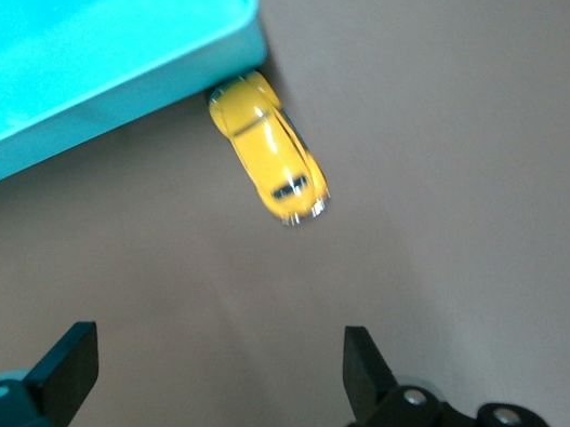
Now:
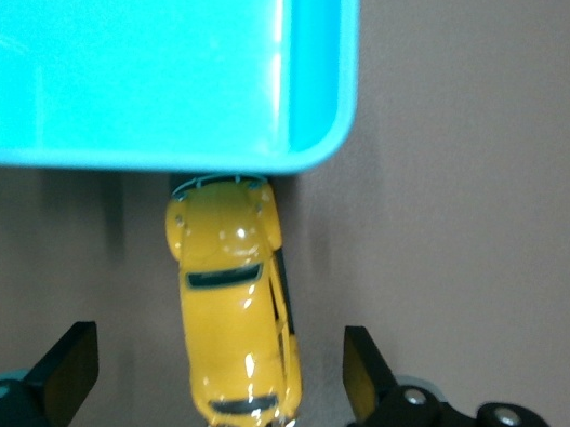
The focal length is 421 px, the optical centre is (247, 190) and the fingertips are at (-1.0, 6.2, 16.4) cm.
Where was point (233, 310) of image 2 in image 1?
[261, 141]
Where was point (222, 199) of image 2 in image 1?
[236, 89]
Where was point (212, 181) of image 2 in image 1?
[228, 85]
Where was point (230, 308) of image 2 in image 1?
[259, 141]
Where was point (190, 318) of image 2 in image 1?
[242, 152]
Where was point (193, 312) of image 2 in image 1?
[242, 148]
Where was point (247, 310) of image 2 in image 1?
[268, 138]
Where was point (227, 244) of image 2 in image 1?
[246, 109]
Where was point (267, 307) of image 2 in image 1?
[280, 129]
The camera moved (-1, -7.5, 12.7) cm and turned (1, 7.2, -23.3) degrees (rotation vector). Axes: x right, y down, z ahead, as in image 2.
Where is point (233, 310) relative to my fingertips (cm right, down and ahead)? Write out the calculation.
Same point in image 1: (261, 141)
Lens distortion: small
Without the rotation = (261, 141) rotated by (-1, -7.2, 23.3) degrees = (226, 147)
Shift in y = 147 - 310 = -163 px
Pixels from centre = 147 - 190 = -43 px
Depth = (focal length * move down - pixels from centre * move ahead) / shift = (421 * (-7.5) - (-43) * 12.7) / (-163) = (-3157.5 - (-546.1)) / (-163) = -2611.4 / (-163) = 16.0 cm
Right of the camera = (x - centre x) * depth / focal length = (233 - 247) * 16.0 / 421 = -0.5 cm
Down from the camera = (y - centre y) * depth / focal length = (310 - 190) * 16.0 / 421 = 4.6 cm
Offset = (right, down, depth) - fingertips = (-0.5, 4.6, 16.0) - (-1.0, 6.2, 16.4) = (0.5, -1.6, -0.4) cm
Between the fingers? maybe
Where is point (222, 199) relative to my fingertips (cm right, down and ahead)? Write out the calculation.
Same point in image 1: (236, 89)
Lens distortion: small
Without the rotation = (236, 89) rotated by (-1, -7.2, 23.3) degrees = (224, 89)
Shift in y = 89 - 199 = -110 px
Pixels from centre = 89 - 190 = -101 px
Depth = (focal length * move down - pixels from centre * move ahead) / shift = (421 * (-7.5) - (-101) * 12.7) / (-110) = (-3157.5 - (-1282.7)) / (-110) = -1874.8 / (-110) = 17.0 cm
Right of the camera = (x - centre x) * depth / focal length = (222 - 247) * 17.0 / 421 = -1.0 cm
Down from the camera = (y - centre y) * depth / focal length = (199 - 190) * 17.0 / 421 = 0.4 cm
Offset = (right, down, depth) - fingertips = (-1.0, 0.4, 17.0) - (-1.0, 6.2, 16.4) = (0.0, -5.8, 0.6) cm
Between the fingers? no
